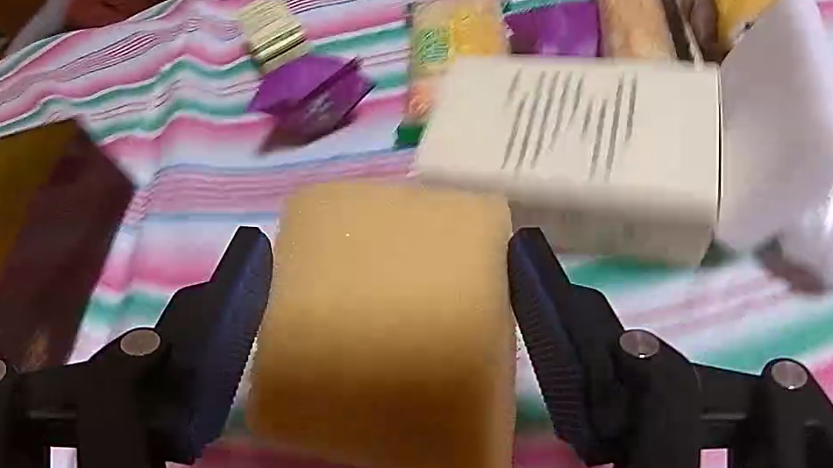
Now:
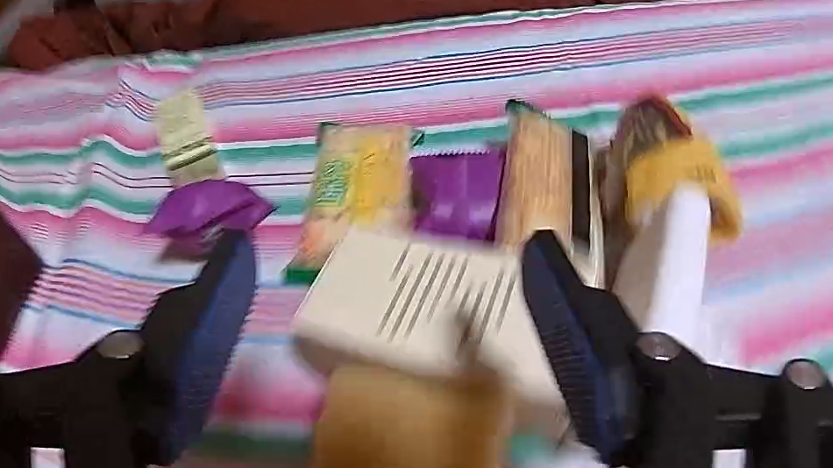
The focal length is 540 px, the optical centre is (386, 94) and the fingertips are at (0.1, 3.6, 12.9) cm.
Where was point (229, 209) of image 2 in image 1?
[334, 74]
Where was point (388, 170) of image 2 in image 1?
[485, 28]
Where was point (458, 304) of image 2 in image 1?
[581, 124]
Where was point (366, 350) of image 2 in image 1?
[494, 181]
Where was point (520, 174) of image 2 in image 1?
[616, 6]
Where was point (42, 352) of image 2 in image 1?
[140, 267]
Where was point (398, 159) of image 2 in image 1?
[492, 18]
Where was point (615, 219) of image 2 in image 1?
[711, 39]
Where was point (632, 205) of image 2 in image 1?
[725, 22]
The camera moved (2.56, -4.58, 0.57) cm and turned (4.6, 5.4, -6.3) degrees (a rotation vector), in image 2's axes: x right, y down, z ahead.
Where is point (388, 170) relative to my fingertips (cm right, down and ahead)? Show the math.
Match in image 1: (485, 28)
Lens distortion: small
Corrected for the turn = (485, 28) rotated by (-4.6, -5.4, 6.3) degrees = (437, 80)
Parallax in y = 80 - 170 = -90 px
Pixels from centre = 80 - 94 = -14 px
Depth = (focal length * move down - pixels from centre * move ahead) / parallax = (540 * (-4.58) - (-14) * 0.57) / (-90) = (-2473.2 - (-7.98)) / (-90) = -2465.22 / (-90) = 27.4 cm
Right of the camera = (x - centre x) * depth / focal length = (388 - 386) * 27.4 / 540 = 0.1 cm
Down from the camera = (y - centre y) * depth / focal length = (170 - 94) * 27.4 / 540 = 3.9 cm
Offset = (right, down, depth) - fingertips = (0.1, 3.9, 27.4) - (0.1, 3.6, 12.9) = (0.0, 0.3, 14.5) cm
Between the fingers? no
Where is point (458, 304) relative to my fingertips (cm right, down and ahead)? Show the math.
Match in image 1: (581, 124)
Lens distortion: too large to triangulate
Depth by eye ≈ 16.7 cm
Right of the camera ≈ 2.4 cm
Down from the camera ≈ 6.9 cm
Offset = (right, down, depth) - fingertips = (2.4, 6.9, 16.7) - (0.1, 3.6, 12.9) = (2.3, 3.3, 3.8) cm
Between the fingers? no
